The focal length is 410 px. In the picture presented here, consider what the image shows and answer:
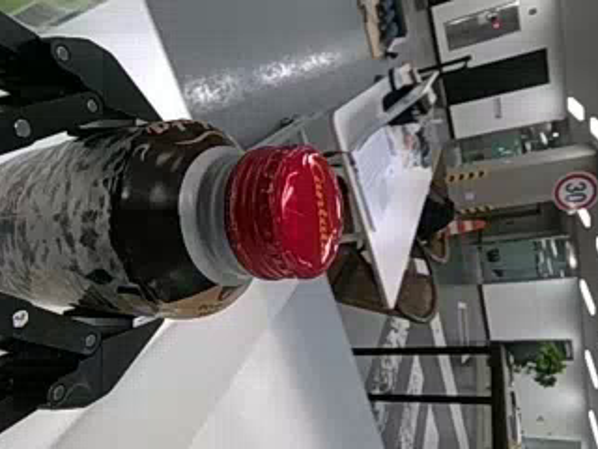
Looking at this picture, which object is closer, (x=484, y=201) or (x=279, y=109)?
(x=279, y=109)

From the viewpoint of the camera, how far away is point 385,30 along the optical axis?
15.091ft

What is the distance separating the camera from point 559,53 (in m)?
8.680

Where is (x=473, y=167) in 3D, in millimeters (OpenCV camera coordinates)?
(3584, -1173, 7998)

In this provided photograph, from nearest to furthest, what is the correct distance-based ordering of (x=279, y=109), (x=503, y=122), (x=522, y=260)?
(x=279, y=109) → (x=503, y=122) → (x=522, y=260)

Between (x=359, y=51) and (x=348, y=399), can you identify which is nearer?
(x=348, y=399)

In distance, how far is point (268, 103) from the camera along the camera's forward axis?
7.711 ft

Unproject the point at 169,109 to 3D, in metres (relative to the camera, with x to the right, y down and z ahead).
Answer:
(-0.107, -0.096, 0.345)

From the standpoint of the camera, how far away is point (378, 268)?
112.8 centimetres

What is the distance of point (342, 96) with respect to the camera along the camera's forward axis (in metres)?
3.435

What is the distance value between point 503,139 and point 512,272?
4.115 metres

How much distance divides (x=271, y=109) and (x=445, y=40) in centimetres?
885.6

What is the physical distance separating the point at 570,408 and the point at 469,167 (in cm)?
620.9

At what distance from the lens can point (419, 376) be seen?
4.173 metres

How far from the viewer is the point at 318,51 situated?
121.90 inches

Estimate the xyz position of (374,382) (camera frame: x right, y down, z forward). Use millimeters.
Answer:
(579, 1206, 3042)

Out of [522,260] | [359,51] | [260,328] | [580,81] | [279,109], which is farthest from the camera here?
[522,260]

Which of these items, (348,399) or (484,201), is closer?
(348,399)

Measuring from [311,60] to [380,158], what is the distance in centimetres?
197.1

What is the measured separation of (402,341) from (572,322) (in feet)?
30.769

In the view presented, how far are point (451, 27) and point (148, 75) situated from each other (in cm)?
1076.6

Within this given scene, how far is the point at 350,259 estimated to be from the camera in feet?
5.511

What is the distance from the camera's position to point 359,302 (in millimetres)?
1499
